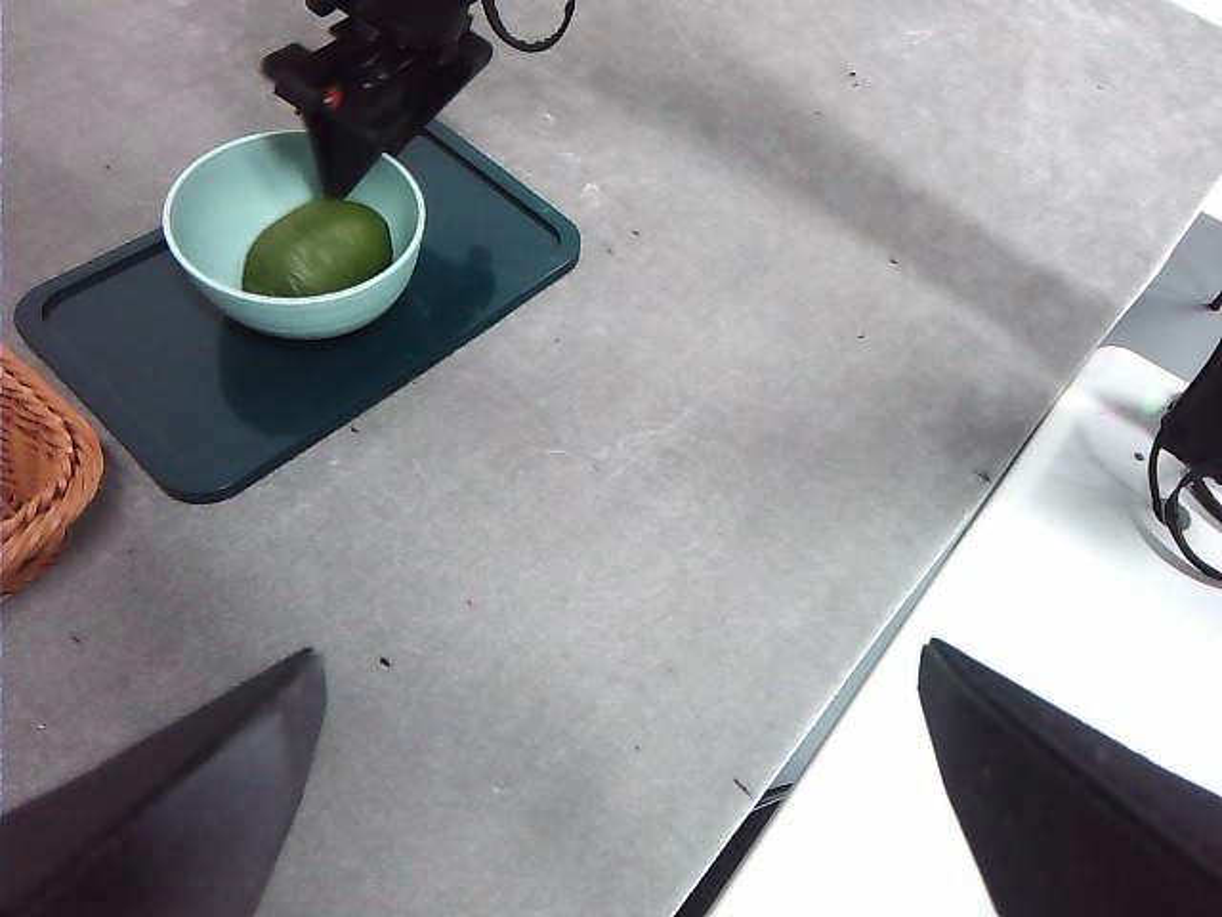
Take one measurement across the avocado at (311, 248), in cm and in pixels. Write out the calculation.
Physical size ≈ 6.8 cm
Endpoints: (249, 248), (392, 248)
Size in pixels = 392 - 249 = 143 px
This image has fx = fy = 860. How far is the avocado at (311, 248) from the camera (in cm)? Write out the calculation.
Depth = focal length × physical size / size in pixels = 860 × 6.8 / 143 = 40.9 cm
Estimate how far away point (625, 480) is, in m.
0.440
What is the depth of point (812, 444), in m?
0.468
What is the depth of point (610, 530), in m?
0.423
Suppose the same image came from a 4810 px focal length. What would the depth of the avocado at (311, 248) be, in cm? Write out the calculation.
Depth = focal length × physical size / size in pixels = 4810 × 6.8 / 143 = 228.7 cm
